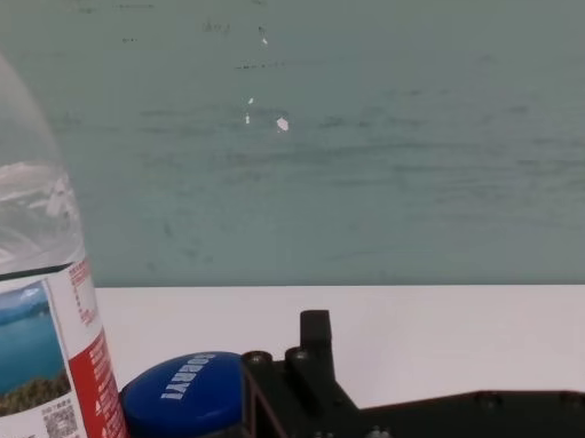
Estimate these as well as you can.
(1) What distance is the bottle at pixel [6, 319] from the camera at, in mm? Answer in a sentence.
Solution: Relative to the camera, the bottle at pixel [6, 319] sits at a depth of 222 millimeters.
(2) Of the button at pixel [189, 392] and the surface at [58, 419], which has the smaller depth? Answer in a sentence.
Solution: Of the button at pixel [189, 392] and the surface at [58, 419], the lower depth value goes to the surface at [58, 419].
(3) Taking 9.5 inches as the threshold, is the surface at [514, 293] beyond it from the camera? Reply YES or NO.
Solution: YES
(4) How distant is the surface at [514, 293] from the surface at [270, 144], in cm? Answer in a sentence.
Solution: From the surface at [270, 144] to the surface at [514, 293] it is 19.7 centimeters.
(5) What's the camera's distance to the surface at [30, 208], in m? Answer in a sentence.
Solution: Relative to the camera, the surface at [30, 208] sits at a depth of 0.229 meters.
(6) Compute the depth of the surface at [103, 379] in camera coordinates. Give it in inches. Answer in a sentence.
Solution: The estimated depth of the surface at [103, 379] from the camera is 10.0 inches.
